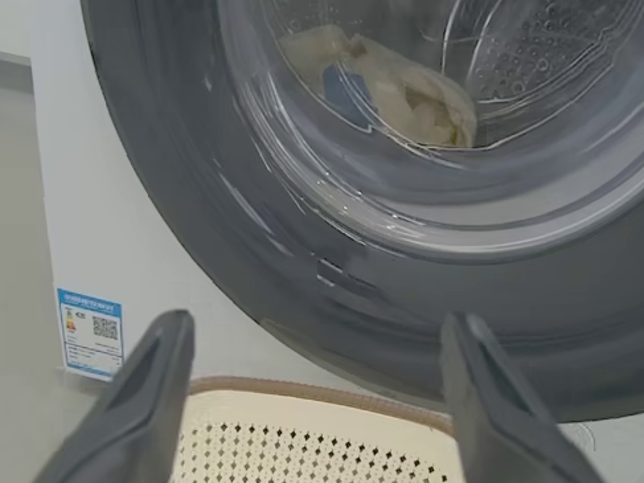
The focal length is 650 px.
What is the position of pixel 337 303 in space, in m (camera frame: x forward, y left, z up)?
(0.488, -0.012, -0.048)

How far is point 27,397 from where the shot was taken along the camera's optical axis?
685 mm

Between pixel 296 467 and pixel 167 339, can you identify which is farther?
pixel 296 467

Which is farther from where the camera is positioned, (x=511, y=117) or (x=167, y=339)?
(x=511, y=117)

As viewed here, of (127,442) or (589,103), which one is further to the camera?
(589,103)

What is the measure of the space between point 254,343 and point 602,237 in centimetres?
32.0

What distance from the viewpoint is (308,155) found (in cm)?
50.3

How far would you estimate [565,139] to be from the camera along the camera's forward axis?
1.548 feet

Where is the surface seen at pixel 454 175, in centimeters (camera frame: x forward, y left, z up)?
(50.4, -10.3, 5.1)

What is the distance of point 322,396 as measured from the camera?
564 millimetres

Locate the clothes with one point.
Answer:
[392,91]

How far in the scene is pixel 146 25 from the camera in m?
0.429

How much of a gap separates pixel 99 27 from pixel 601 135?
35.1 cm

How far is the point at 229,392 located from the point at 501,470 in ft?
1.630

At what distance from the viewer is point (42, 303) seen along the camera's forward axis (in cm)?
80.1

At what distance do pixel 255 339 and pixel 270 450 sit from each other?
10.1cm

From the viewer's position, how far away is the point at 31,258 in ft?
2.865

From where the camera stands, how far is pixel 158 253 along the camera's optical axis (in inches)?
22.43
